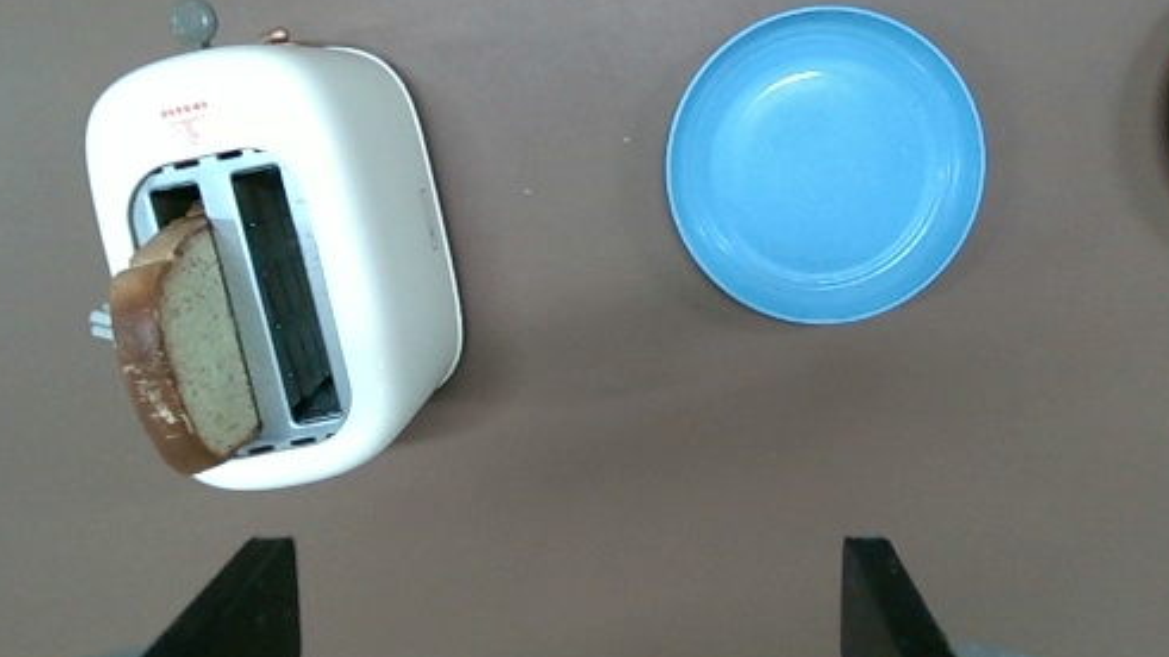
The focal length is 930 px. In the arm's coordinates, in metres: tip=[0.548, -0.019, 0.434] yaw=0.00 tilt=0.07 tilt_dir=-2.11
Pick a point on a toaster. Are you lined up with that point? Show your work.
Toaster: at (298, 148)
Where the gripper would land: (642, 200)
Error right in the picture ≈ -0.160 m
Error up in the picture ≈ 0.051 m
Picture right, in the arm's axes = (cos(yaw), sin(yaw)) = (cos(0.00), sin(0.00)) = (1.000, 0.000)
Picture up, in the arm's axes = (-sin(yaw), cos(yaw)) = (0.000, 1.000)
Move = error right * picture right + error up * picture up = -0.160 * (1.000, 0.000) + 0.051 * (0.000, 1.000) = (-0.160, 0.051) m
Target = tip + move = (0.548, -0.019) + (-0.160, 0.051) = (0.388, 0.032) m
Distance to move = sqrt((-0.160)^2 + 0.051^2) = 0.168 m
Lined up (within 0.02 m)? 0.168 >= 0.02, so no
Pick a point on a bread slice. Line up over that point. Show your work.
Bread slice: at (172, 310)
Where the gripper would land: (642, 200)
Error right in the picture ≈ -0.197 m
Error up in the picture ≈ -0.013 m
Picture right, in the arm's axes = (cos(yaw), sin(yaw)) = (cos(0.00), sin(0.00)) = (1.000, 0.000)
Picture up, in the arm's axes = (-sin(yaw), cos(yaw)) = (0.000, 1.000)
Move = error right * picture right + error up * picture up = -0.197 * (1.000, 0.000) + (-0.013) * (0.000, 1.000) = (-0.197, -0.013) m
Target = tip + move = (0.548, -0.019) + (-0.197, -0.013) = (0.351, -0.032) m
Distance to move = sqrt((-0.197)^2 + (-0.013)^2) = 0.197 m
Lined up before moving (within 0.02 m)? 0.197 >= 0.02, so no
